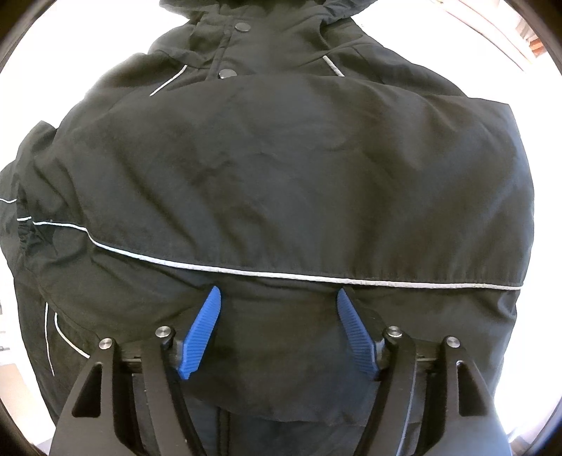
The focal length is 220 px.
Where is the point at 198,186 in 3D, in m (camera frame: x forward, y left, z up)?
(0.116, 0.046, 0.028)

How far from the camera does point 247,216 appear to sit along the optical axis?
0.111 metres

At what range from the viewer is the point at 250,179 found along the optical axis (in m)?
0.113

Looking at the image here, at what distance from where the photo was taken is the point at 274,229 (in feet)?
0.363

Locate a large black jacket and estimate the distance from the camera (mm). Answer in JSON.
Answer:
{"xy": [281, 175], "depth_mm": 114}

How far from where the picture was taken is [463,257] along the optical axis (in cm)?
9.7

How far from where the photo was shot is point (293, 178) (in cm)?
11.5

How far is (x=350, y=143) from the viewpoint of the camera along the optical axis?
118mm

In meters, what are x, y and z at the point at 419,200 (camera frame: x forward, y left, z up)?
(0.108, -0.084, 0.020)

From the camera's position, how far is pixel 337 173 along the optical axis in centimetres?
11.6

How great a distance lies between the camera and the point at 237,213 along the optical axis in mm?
111
